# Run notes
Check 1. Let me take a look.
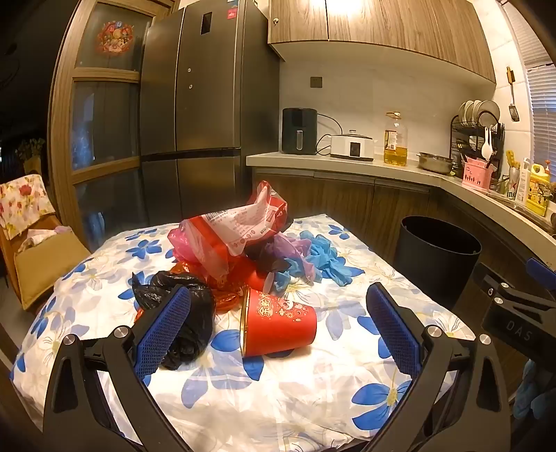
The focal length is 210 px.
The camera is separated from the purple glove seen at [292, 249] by 36.5cm.
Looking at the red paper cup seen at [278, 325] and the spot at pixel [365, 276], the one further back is the spot at pixel [365, 276].
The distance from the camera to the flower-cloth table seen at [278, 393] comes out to 18.2cm.
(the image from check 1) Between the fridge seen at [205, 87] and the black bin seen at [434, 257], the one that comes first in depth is the black bin.
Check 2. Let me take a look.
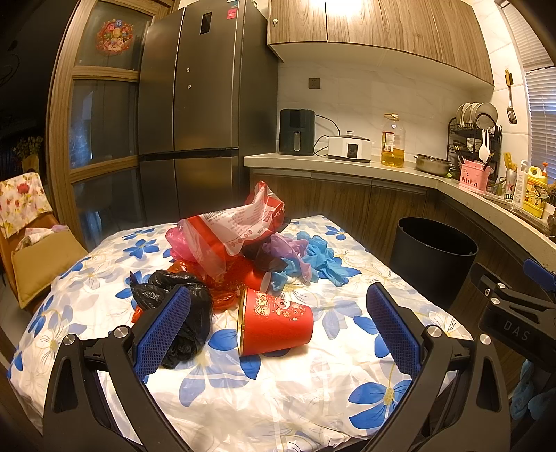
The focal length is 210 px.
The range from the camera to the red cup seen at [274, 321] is 22.2cm.
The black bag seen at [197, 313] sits 21.6cm from the camera.
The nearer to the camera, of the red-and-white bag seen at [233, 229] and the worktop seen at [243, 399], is the worktop.
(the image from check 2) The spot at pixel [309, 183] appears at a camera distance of 102.0cm.
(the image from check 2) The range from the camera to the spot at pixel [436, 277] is 33.6cm.
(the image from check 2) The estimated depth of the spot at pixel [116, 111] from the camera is 92.7cm.
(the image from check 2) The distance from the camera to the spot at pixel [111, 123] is 91.7cm.
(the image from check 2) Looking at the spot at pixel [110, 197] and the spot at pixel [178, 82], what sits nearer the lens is the spot at pixel [178, 82].
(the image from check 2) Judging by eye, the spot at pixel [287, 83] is 133.4cm from the camera.
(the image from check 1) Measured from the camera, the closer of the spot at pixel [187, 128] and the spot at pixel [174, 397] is the spot at pixel [174, 397].
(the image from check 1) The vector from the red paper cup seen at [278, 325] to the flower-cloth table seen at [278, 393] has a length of 8.1cm.
